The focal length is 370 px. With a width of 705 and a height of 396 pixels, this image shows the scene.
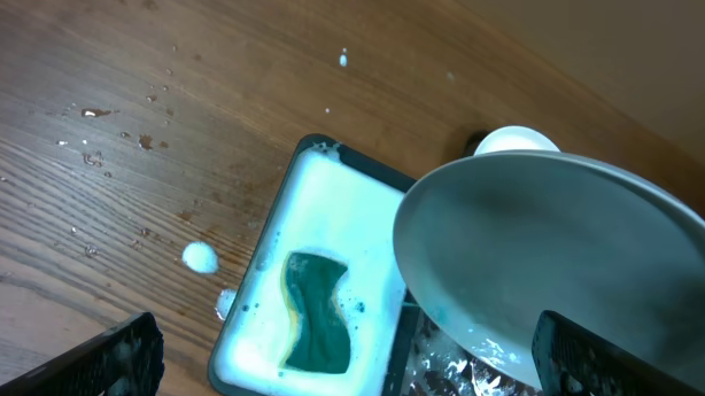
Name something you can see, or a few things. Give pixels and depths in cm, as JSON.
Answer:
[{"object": "plate", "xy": [556, 257], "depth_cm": 21.4}, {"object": "green sponge", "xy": [315, 315], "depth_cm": 38.7}, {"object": "foamy basin", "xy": [314, 145], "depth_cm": 44.0}]

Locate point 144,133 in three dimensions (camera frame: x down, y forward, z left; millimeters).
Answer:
(-67, 382, 216)

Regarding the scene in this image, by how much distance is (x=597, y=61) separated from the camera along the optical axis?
61.8cm

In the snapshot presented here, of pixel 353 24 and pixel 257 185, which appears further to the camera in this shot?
pixel 353 24

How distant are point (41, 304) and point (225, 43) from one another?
12.86 inches

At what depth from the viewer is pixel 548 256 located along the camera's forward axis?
0.713ft

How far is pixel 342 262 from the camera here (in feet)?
1.357

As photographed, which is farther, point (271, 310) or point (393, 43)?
point (393, 43)

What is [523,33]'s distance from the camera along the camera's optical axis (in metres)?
0.619

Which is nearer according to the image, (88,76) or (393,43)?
(88,76)

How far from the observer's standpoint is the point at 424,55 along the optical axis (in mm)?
550

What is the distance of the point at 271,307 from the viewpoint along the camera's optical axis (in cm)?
37.6

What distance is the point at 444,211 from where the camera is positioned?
0.231 meters

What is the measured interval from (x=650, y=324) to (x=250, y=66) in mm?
438

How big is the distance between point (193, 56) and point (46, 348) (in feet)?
1.050

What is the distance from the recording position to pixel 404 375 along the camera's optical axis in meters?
0.409

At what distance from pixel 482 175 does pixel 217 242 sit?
282 mm

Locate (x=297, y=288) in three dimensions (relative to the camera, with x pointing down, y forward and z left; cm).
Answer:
(9.5, 38.9, 5.7)
